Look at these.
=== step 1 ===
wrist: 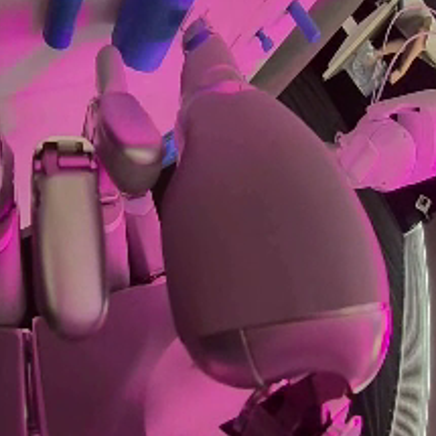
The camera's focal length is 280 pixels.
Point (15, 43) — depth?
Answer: 91 mm
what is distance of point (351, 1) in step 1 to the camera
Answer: 466 mm
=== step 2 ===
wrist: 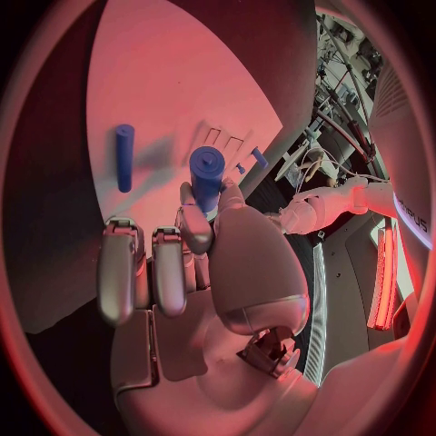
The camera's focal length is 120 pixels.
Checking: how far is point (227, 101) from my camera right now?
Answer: 116 mm
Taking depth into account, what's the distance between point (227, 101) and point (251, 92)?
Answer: 43 mm
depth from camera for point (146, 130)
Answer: 85 mm
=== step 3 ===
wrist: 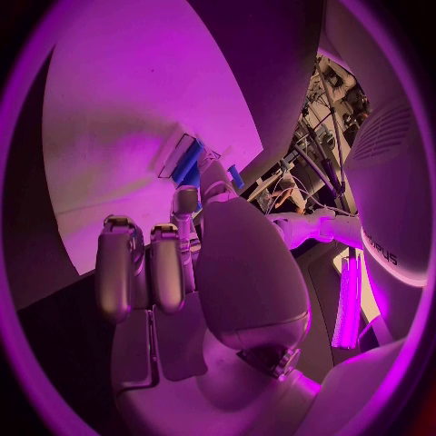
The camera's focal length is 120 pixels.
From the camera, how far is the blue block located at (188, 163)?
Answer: 131 mm
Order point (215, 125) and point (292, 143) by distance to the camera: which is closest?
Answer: point (215, 125)
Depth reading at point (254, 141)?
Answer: 245 mm
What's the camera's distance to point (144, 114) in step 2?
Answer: 74 mm
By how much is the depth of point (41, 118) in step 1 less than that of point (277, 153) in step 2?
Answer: 308 mm
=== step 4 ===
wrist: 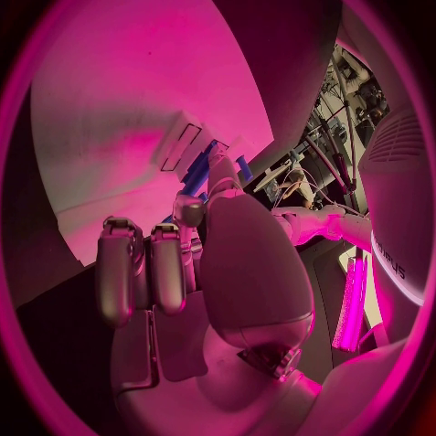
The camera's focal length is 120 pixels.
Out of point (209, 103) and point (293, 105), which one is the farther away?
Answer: point (293, 105)
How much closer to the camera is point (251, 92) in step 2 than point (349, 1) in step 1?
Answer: 334 mm
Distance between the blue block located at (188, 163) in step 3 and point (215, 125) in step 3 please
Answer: 53 mm
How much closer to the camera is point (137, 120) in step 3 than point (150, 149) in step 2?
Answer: 27 mm
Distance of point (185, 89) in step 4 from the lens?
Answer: 73 mm
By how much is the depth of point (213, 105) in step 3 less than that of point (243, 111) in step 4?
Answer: 24 mm
